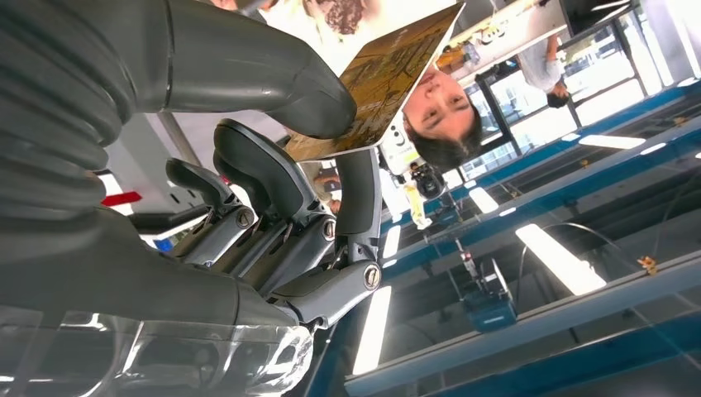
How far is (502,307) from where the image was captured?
2083mm

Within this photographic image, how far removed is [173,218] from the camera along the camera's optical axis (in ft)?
4.762

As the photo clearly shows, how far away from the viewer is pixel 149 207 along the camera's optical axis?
141.9 cm

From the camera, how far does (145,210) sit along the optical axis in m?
1.428

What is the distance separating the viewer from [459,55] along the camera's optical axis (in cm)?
284.1

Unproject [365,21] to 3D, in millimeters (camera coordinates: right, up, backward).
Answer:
(41, 450, -876)

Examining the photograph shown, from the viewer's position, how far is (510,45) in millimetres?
2676

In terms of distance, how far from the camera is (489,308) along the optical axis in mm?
2100

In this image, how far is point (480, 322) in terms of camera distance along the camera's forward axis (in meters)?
2.128

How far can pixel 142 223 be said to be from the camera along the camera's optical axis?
143.9 cm

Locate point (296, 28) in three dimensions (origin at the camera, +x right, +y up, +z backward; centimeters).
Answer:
(-13.3, 43.8, -88.9)
